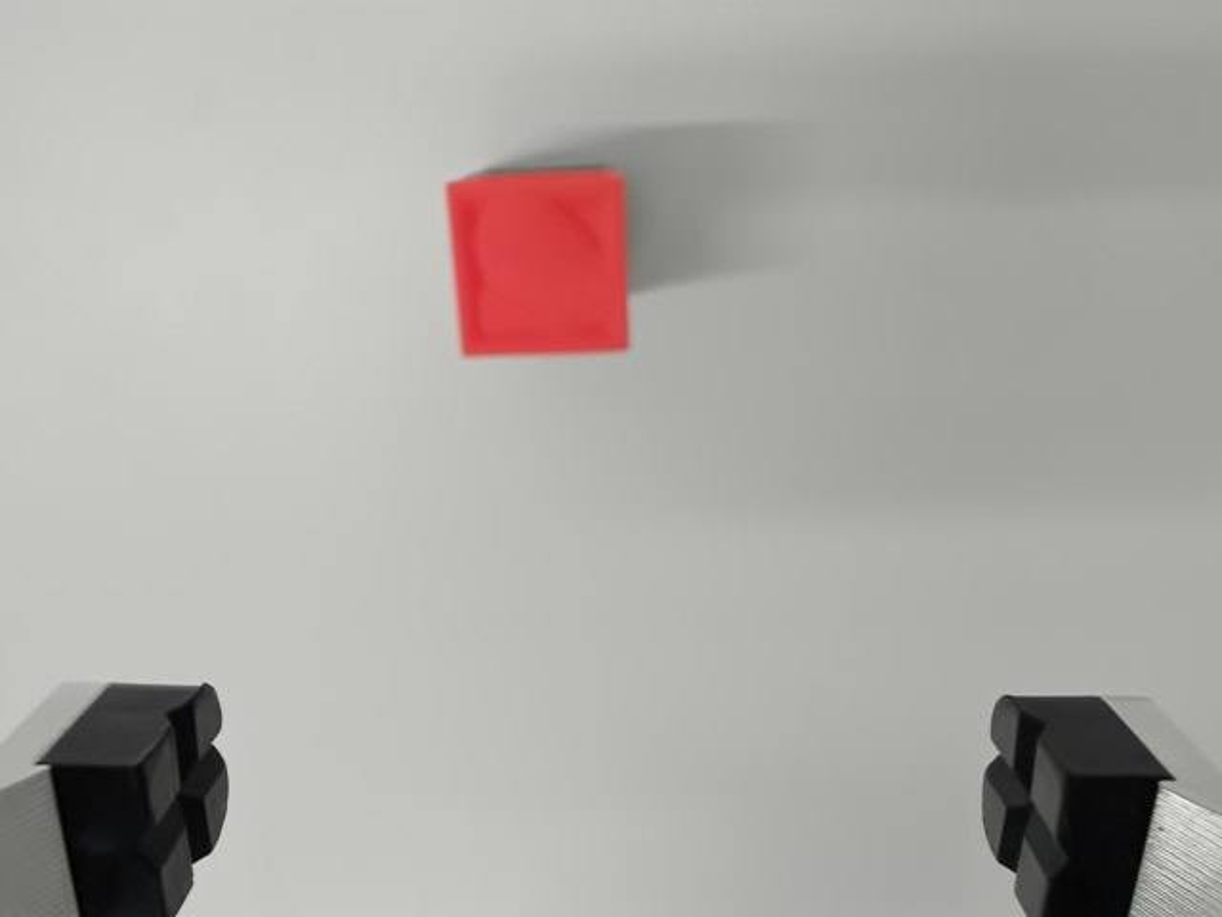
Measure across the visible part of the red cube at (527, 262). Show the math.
True size ≈ 5.4 cm
Edges: (453, 264), (624, 260)
Size in the image = sqrt((624 - 453)^2 + (264 - 260)^2) = 171 px
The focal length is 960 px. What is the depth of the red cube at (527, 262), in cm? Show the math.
Distance from the camera = focal length * true size / size in the image = 960 * 5.4 / 171 = 30.3 cm
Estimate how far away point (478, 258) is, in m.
0.303
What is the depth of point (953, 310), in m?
0.415
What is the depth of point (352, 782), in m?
0.487
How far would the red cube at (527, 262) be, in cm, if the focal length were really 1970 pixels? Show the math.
Distance from the camera = focal length * true size / size in the image = 1970 * 5.4 / 171 = 62.2 cm
